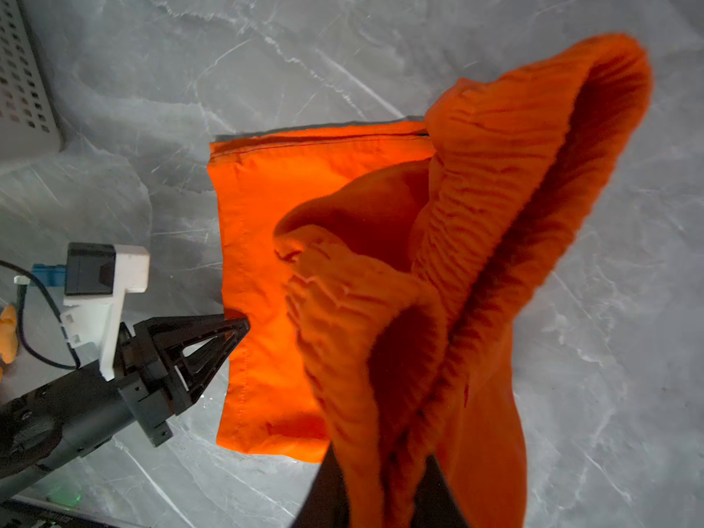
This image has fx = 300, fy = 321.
When you look at this photo, can you tell me which of the two, the spot at (51,17) or the spot at (368,163), is positioned farther away from the camera that took it?
That would be the spot at (51,17).
Estimate how far from the lens the spot at (147,359) is. Report lengths in mm.
Roughly 245 mm from the viewpoint.
Need to know the nearer one: the spot at (374,147) or the spot at (201,312).
The spot at (374,147), I think.
